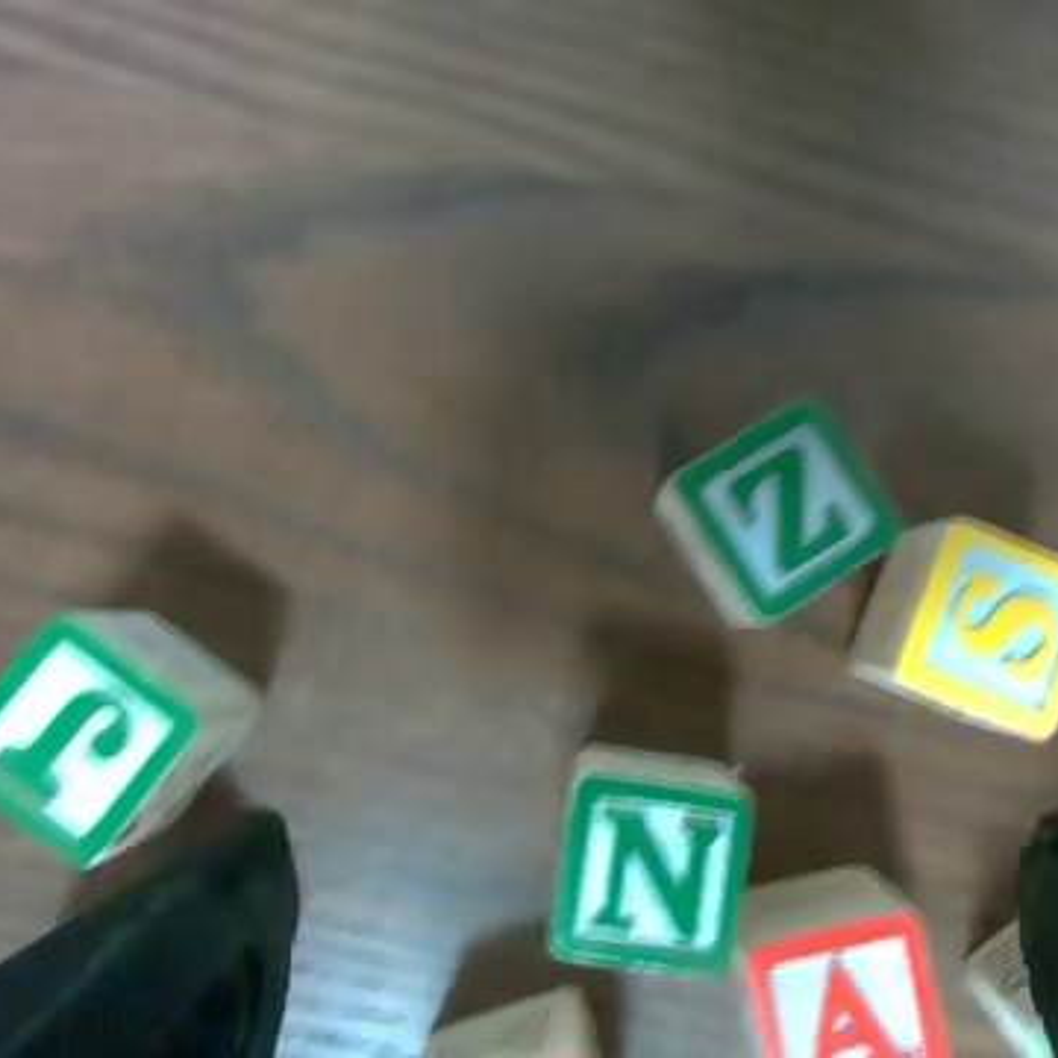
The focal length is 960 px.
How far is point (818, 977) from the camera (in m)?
0.15
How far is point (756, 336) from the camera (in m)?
0.20
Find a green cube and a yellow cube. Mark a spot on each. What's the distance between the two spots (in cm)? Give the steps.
Green cube: at (777, 512), depth ≈ 16.1 cm
Yellow cube: at (985, 603), depth ≈ 16.2 cm
Offset in the image plane ≈ 3.9 cm
Depth offset = 16.2 - 16.1 = 0.1 cm
Total distance = √(offset in the image plane² + depth offset²) = √(3.9² + 0.1²) = 3.9 cm
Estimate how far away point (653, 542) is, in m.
0.19
